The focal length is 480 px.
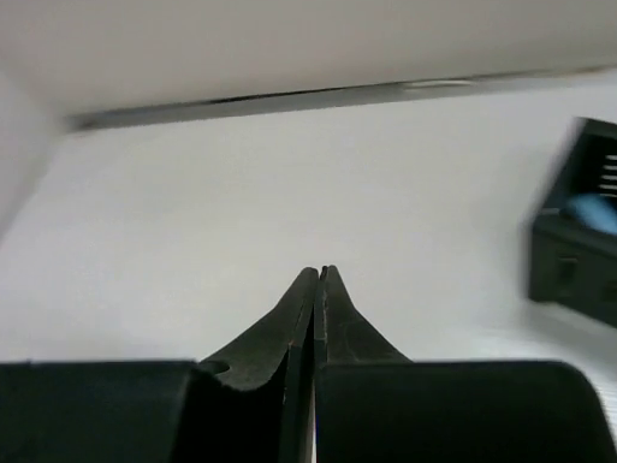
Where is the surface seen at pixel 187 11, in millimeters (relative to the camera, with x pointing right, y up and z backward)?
(-145, 264, -568)

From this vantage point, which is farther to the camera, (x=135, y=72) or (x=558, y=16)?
(x=135, y=72)

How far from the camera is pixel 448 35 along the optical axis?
1.758 ft

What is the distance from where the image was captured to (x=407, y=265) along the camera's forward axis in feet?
1.51

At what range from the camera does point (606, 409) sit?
0.34 m

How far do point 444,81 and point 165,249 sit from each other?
392mm

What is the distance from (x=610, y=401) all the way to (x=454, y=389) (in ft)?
1.31

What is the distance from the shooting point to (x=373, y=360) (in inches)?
3.08

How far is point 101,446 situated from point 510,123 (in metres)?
0.54

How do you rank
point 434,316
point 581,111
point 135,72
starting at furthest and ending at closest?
point 135,72
point 581,111
point 434,316

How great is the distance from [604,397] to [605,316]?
0.206 feet

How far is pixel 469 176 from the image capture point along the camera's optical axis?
482mm

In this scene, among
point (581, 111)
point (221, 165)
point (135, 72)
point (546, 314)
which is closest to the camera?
point (546, 314)

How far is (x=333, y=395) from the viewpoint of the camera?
32 mm

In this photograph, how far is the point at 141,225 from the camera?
61.4 centimetres

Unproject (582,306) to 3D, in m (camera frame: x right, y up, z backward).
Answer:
(0.208, -0.057, -0.347)

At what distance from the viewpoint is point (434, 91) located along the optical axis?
556mm

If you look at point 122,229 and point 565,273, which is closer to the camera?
point 565,273

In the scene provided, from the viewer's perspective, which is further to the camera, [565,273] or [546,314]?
[546,314]

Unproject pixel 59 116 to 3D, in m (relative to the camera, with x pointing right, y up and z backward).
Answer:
(-0.407, 0.189, -0.793)

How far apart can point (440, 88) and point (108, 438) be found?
1.905 feet

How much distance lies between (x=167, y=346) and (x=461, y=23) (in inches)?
18.85

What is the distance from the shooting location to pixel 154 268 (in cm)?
57.0
